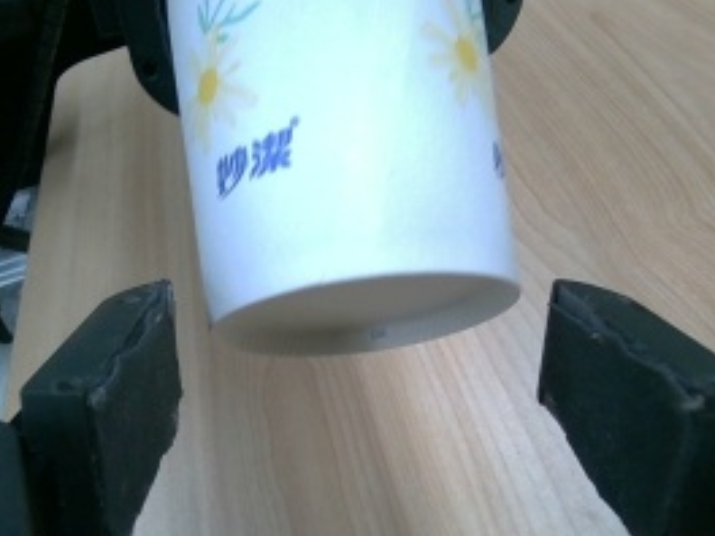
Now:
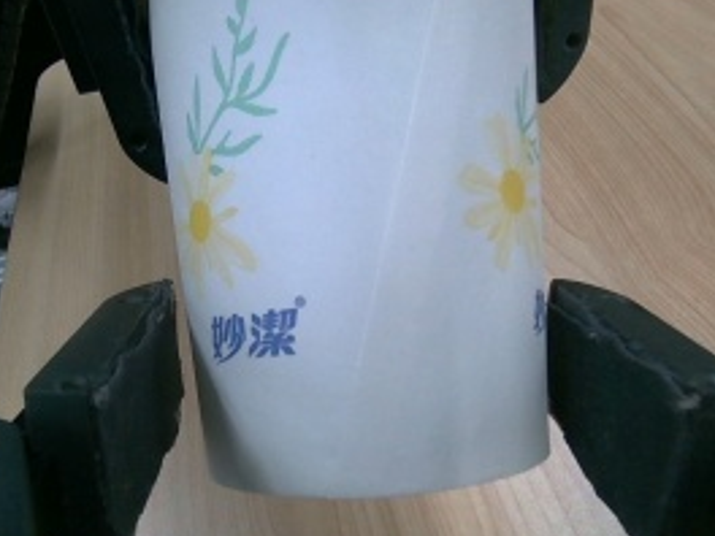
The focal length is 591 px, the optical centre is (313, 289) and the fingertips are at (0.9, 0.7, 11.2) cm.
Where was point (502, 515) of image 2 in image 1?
[489, 473]
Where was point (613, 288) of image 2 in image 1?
[607, 281]
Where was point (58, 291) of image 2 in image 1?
[79, 276]
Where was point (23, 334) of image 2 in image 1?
[46, 316]
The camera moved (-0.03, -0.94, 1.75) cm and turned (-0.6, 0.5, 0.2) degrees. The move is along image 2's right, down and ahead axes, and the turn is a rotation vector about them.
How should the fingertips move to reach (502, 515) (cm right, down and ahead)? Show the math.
Same point in image 1: (489, 473)
Lens distortion: small
With the camera's turn undone = (489, 473) rotated by (0.6, -0.5, -0.2) degrees = (483, 465)
Disparity in y = 465 - 515 = -50 px
Pixels from centre = 465 - 289 = 176 px
Depth = (focal length · move down - pixels from centre · move ahead) / disparity = (591 · (-0.94) - 176 · 1.75) / (-50) = (-555.54 - 308) / (-50) = -863.54 / (-50) = 17.3 cm
Right of the camera = (x - centre x) · depth / focal length = (502 - 313) · 17.3 / 591 = 5.5 cm
Down from the camera = (y - centre y) · depth / focal length = (515 - 289) · 17.3 / 591 = 6.6 cm
Offset = (right, down, depth) - fingertips = (5.5, 6.6, 17.3) - (0.9, 0.7, 11.2) = (4.6, 5.9, 6.1) cm
Would closing now pinch that exact spot? no
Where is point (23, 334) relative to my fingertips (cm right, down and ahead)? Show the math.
Same point in image 1: (46, 316)
Lens distortion: small
With the camera's turn undone = (46, 316) rotated by (0.6, -0.5, -0.2) degrees = (40, 311)
Disparity in y = 311 - 334 = -23 px
Pixels from centre = 311 - 289 = 22 px
Depth = (focal length · move down - pixels from centre · move ahead) / disparity = (591 · (-0.94) - 22 · 1.75) / (-23) = (-555.54 - 38.5) / (-23) = -594.04 / (-23) = 25.8 cm
Right of the camera = (x - centre x) · depth / focal length = (23 - 313) · 25.8 / 591 = -12.7 cm
Down from the camera = (y - centre y) · depth / focal length = (334 - 289) · 25.8 / 591 = 2.0 cm
Offset = (right, down, depth) - fingertips = (-12.7, 2.0, 25.8) - (0.9, 0.7, 11.2) = (-13.6, 1.3, 14.6) cm
Would closing now pinch that exact spot? no
